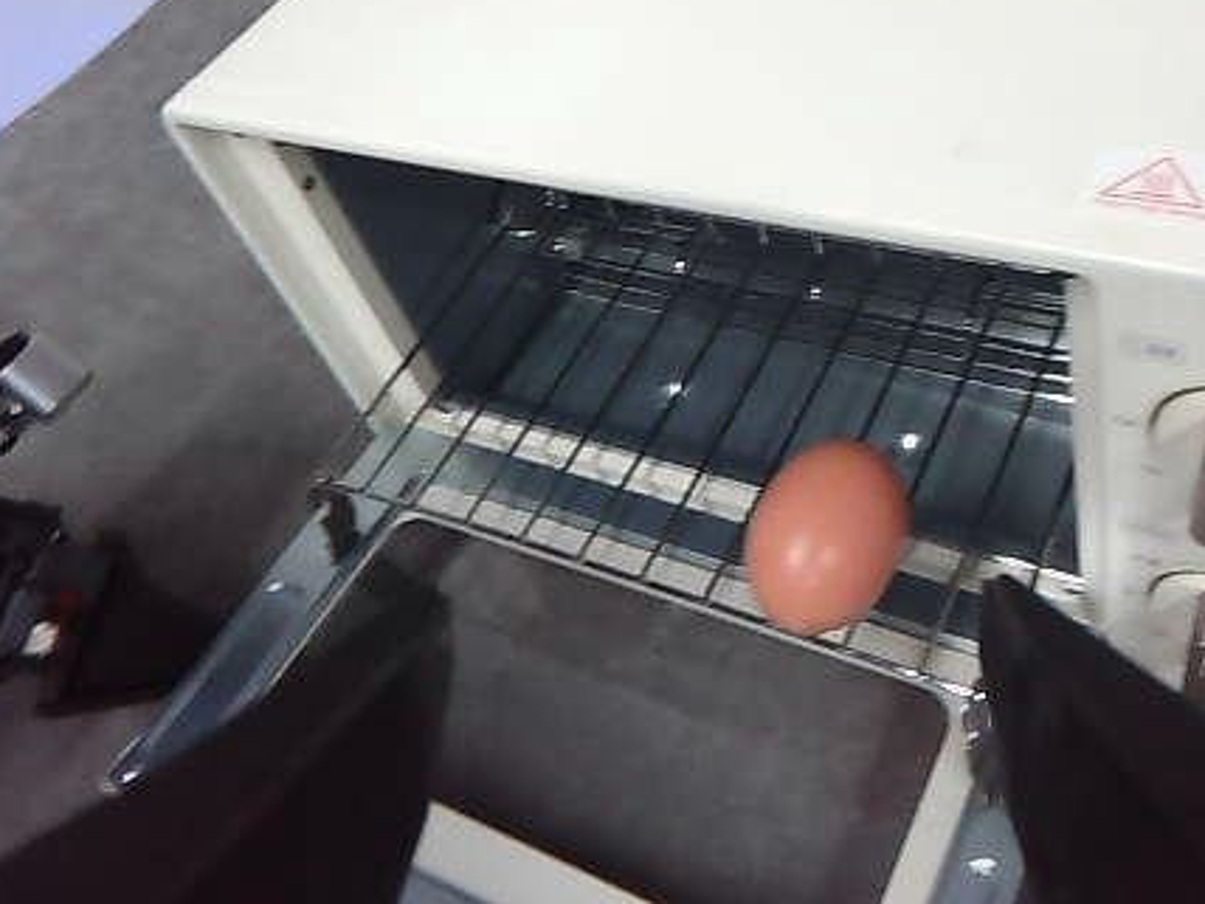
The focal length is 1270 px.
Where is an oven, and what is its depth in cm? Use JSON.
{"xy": [1012, 139], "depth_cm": 29.9}
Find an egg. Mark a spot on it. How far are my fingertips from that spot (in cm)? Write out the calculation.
Where the fingertips would meet: pixel (722, 622), depth ≈ 12.3 cm
Egg: pixel (831, 519), depth ≈ 35.5 cm
Ahead = object depth − fingertip depth = 35.5 − 12.3 = 23.2 cm
Right of the fingertips ≈ 3.3 cm
Down from the fingertips ≈ 2.7 cm
Total distance = √(ahead² + right² + down²) = √(23.2² + 3.3² + 2.7²) = 23.6 cm
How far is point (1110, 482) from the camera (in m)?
0.32
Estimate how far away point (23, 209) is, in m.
0.77
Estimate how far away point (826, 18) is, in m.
0.35
